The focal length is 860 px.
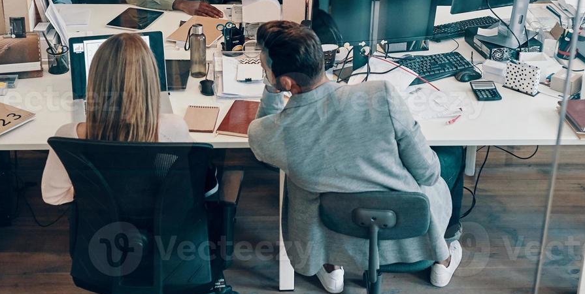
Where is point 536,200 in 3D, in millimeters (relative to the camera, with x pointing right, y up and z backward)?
(972, -211, -3406)

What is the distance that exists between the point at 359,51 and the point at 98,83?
3.69 ft

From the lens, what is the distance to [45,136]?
8.83 ft

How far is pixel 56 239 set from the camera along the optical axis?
3232 millimetres

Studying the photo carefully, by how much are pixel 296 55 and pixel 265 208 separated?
4.15 ft

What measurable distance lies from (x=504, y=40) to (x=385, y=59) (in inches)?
20.2

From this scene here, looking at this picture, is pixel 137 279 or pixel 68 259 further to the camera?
pixel 68 259

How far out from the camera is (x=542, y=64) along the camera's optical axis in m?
3.18

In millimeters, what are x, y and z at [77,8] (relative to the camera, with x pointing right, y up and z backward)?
(-912, 591, -3669)

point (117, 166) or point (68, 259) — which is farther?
point (68, 259)

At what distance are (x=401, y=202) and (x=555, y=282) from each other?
39.2 inches

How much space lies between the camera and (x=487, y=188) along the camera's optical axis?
137 inches

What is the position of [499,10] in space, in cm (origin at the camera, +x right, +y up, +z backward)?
(81, 54, -335)

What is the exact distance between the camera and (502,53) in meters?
3.24

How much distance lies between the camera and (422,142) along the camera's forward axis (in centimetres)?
232

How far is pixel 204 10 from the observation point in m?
3.60

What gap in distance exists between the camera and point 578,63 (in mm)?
3139

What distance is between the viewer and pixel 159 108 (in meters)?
2.43

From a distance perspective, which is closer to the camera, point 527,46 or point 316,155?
point 316,155

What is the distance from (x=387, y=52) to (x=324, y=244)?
1.02m

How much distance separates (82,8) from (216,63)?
0.86m
